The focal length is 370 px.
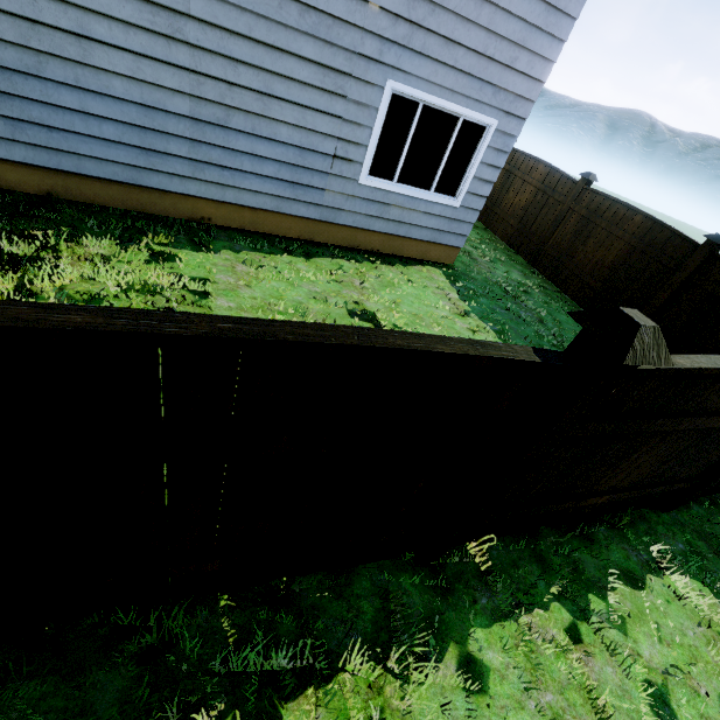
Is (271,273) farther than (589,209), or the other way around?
(589,209)

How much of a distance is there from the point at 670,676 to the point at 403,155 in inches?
263

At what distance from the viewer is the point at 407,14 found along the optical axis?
483 cm

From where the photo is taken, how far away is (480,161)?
6.43 metres

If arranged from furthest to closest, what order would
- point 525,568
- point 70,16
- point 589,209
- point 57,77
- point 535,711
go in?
point 589,209 → point 57,77 → point 70,16 → point 525,568 → point 535,711

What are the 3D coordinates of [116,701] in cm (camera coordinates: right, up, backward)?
(-122, -170, -183)

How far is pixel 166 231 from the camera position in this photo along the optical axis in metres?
5.34

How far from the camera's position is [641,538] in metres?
3.72

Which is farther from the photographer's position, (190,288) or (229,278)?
(229,278)

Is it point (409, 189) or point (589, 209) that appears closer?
point (409, 189)

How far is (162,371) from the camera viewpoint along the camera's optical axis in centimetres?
104

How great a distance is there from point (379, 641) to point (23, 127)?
259 inches

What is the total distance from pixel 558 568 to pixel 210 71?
6580mm

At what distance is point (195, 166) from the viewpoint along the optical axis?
17.3 ft

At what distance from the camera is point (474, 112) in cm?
585

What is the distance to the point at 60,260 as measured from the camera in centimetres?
422

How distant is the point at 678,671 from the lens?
281cm

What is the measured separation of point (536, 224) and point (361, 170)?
5.69 meters

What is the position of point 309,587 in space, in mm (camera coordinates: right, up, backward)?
(-339, -1525, -2480)

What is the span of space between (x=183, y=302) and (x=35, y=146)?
289 cm

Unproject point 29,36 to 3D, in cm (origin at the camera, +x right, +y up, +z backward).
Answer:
(-357, 349, -404)

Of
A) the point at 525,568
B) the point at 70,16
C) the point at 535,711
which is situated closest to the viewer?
the point at 535,711

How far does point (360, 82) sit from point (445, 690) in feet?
21.5
